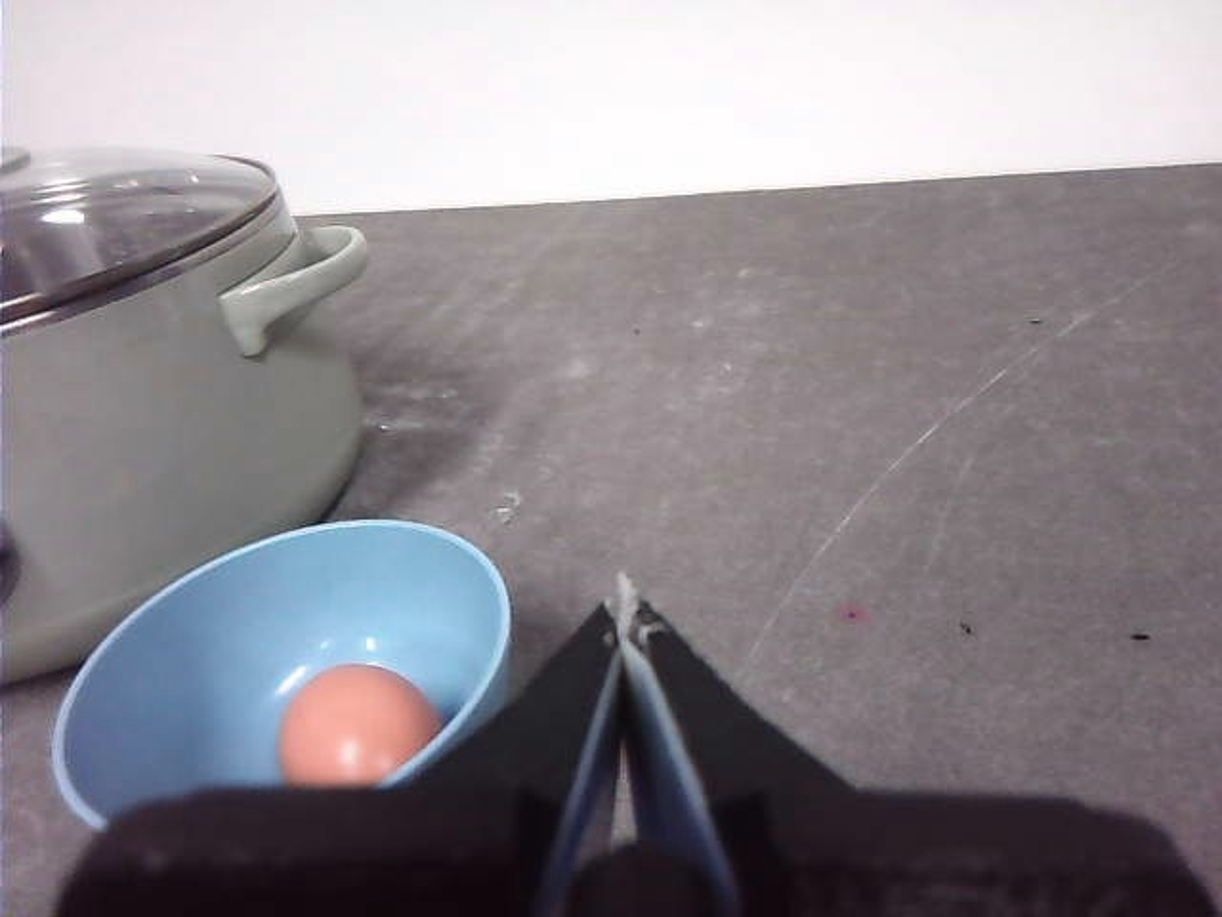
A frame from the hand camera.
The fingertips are 0.126 m off the table.
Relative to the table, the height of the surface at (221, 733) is 0.022 m.
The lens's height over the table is 0.219 m.
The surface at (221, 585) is 0.053 m above the table.
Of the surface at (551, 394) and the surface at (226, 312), the surface at (226, 312) is higher.
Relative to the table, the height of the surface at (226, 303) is 0.120 m.
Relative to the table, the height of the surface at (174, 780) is 0.029 m.
